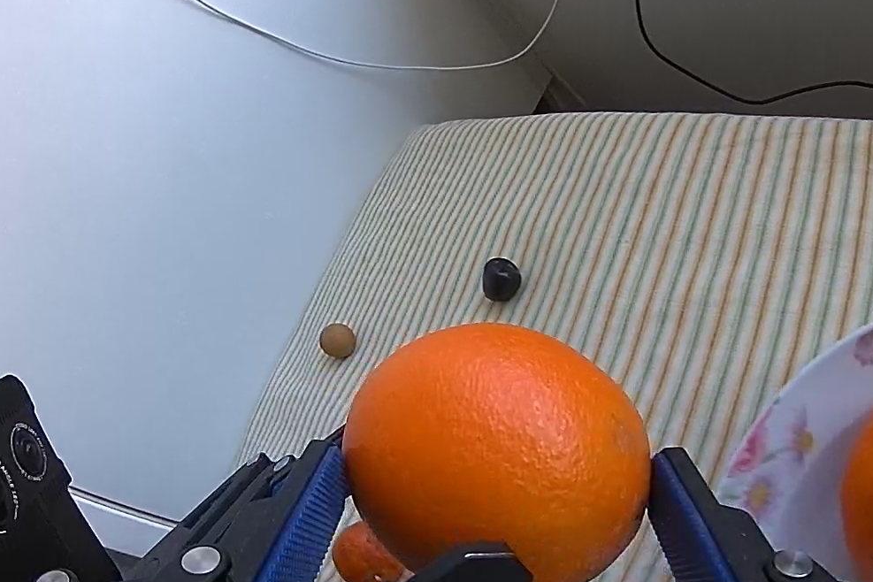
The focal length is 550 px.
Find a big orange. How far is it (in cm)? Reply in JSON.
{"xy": [479, 431], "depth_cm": 9.5}
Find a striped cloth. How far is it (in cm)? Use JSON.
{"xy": [700, 255], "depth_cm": 24.7}
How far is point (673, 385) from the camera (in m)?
0.23
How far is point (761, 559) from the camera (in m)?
0.07
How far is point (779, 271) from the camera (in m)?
0.22
